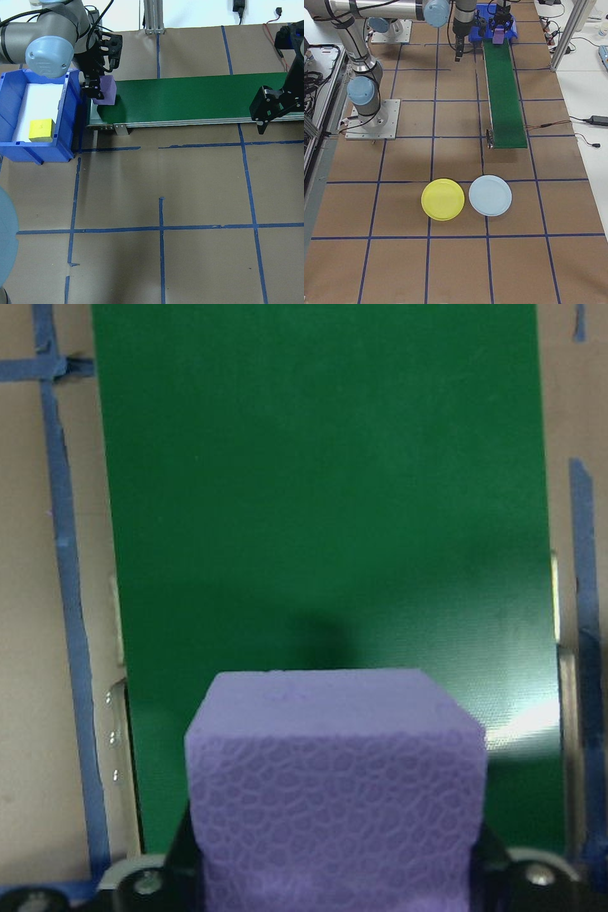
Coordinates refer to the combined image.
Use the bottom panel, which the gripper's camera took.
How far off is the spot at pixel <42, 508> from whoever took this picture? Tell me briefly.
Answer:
Approximately 267mm.
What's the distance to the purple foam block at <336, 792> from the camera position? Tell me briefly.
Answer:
Looks like 122mm.
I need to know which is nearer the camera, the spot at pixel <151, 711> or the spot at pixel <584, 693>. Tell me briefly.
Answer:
The nearer one is the spot at pixel <151, 711>.
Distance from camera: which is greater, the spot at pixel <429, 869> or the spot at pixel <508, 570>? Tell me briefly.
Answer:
Probably the spot at pixel <508, 570>.
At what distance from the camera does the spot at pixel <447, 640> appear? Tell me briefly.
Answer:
Around 202mm.
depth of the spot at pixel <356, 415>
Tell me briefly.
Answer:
Roughly 195mm from the viewpoint.
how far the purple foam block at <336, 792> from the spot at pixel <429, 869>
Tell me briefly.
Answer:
Straight line: 27mm.
